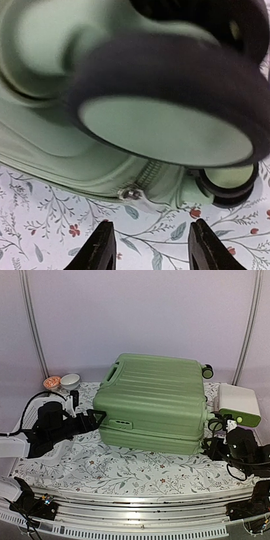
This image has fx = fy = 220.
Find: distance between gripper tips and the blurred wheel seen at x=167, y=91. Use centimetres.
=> 7.9 centimeters
